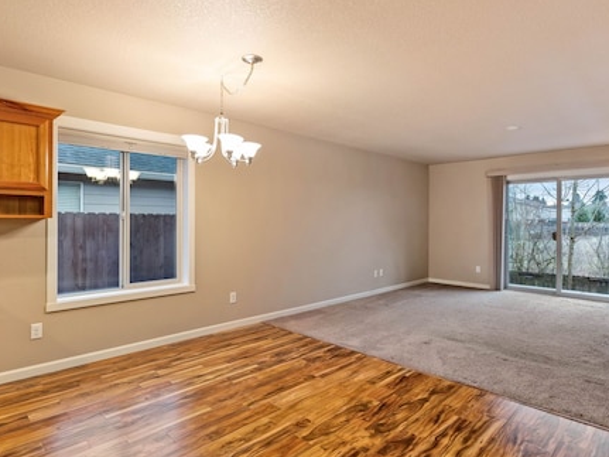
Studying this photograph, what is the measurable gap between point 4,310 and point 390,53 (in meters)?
3.55

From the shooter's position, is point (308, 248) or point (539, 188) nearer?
point (308, 248)

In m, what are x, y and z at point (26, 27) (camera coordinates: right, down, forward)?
(-1.71, -1.24, 2.41)

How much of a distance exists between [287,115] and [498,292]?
15.8ft

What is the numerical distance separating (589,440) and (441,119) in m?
3.27

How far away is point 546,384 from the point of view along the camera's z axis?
2863mm

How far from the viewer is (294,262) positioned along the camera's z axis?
5110mm

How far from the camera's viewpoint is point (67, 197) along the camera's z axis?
353cm

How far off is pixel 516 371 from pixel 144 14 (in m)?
3.77

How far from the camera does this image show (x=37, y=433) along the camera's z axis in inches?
92.9

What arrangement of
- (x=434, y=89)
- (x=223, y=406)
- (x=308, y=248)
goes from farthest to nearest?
(x=308, y=248), (x=434, y=89), (x=223, y=406)

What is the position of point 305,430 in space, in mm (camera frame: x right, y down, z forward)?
(16, 1248, 2326)

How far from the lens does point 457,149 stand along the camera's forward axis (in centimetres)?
590

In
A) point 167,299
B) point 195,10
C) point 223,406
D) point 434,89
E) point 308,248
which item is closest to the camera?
point 195,10

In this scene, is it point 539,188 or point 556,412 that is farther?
point 539,188

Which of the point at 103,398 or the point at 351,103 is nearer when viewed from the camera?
the point at 103,398

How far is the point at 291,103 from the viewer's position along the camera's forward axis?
12.4ft

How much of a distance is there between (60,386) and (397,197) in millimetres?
5492

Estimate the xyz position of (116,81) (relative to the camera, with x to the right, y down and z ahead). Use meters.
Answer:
(-1.60, -1.26, 3.32)

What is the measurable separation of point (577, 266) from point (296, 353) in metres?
5.06

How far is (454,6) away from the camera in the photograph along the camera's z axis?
2.02 meters

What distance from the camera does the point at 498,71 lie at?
2.86 metres

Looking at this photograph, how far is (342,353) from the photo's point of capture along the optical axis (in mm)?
3651
